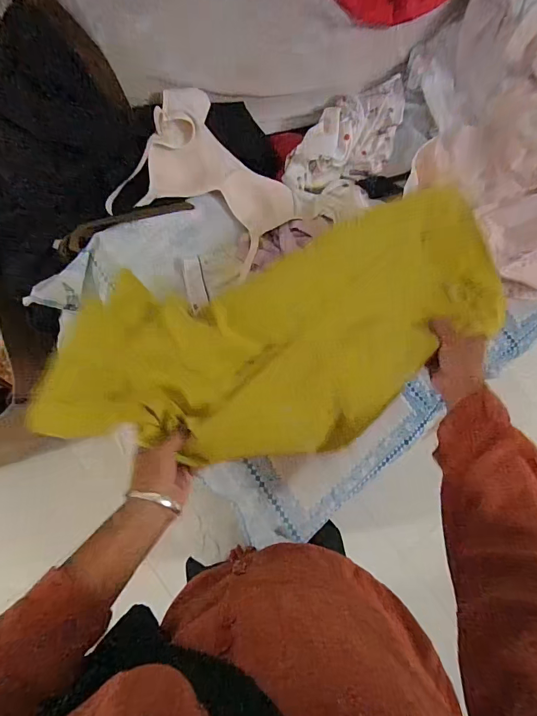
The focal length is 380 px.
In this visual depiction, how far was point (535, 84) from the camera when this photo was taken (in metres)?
0.72

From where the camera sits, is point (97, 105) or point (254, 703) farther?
point (97, 105)

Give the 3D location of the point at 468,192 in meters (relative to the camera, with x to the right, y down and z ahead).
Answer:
(0.377, -0.312, 0.716)

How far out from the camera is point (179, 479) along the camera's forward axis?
0.42m

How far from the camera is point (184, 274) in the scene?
1.994 feet

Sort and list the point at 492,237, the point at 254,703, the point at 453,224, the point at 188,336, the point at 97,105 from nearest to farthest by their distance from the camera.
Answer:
the point at 254,703 < the point at 188,336 < the point at 453,224 < the point at 97,105 < the point at 492,237

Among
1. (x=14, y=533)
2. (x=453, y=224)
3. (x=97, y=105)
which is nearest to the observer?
(x=453, y=224)

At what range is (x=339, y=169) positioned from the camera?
0.71m

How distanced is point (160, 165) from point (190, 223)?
0.11 metres

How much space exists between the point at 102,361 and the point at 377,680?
1.297ft

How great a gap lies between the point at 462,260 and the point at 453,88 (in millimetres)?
488

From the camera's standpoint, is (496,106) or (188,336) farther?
(496,106)

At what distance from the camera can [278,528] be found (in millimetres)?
544

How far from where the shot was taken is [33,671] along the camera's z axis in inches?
11.26

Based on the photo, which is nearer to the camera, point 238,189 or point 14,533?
point 238,189

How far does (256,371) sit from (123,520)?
0.688 feet

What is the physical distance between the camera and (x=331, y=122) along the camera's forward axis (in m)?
0.70

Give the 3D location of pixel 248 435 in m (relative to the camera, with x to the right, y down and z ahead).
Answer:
(-0.023, 0.090, 0.441)

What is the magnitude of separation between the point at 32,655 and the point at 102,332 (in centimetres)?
31.2

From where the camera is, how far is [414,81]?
30.66 inches

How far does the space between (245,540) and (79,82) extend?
76.7 cm

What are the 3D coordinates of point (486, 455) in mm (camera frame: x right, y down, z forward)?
(216, 97, 378)

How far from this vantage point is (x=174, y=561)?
3.355ft
